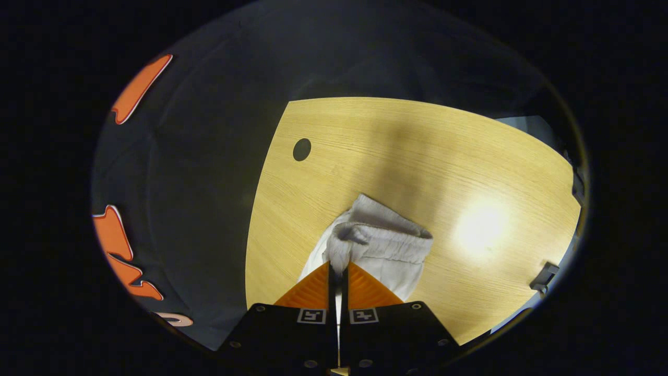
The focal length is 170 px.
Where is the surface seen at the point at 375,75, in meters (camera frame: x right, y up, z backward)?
(0.137, 0.444, -0.422)

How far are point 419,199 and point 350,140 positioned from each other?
0.563 feet

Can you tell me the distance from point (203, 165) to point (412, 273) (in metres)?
0.474

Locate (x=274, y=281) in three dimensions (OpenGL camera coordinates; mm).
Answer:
(-166, -278, -376)

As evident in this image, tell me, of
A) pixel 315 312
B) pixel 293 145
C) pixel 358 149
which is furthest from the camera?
pixel 293 145

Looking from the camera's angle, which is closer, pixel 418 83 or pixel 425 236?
pixel 425 236

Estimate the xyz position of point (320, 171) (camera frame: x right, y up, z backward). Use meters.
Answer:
(-0.029, 0.046, -0.327)

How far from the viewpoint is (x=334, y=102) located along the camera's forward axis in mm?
335

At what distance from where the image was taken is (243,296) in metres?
0.467

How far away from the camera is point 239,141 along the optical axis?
357 mm

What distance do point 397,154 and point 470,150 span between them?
121 millimetres

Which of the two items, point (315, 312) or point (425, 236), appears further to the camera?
point (425, 236)

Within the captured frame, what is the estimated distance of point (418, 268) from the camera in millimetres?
194

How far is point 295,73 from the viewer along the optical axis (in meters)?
0.365

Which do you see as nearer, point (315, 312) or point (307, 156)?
point (315, 312)

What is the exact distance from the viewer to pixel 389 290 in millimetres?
90

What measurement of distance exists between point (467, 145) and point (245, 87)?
50.0 centimetres

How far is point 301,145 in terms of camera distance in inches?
14.56

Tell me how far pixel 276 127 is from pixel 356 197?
1.175 ft

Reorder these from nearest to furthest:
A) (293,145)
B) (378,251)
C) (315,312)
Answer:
(315,312)
(378,251)
(293,145)

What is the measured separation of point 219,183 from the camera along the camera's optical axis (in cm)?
34.4

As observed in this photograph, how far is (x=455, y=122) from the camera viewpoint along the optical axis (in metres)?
0.189

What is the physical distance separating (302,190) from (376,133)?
0.197 metres
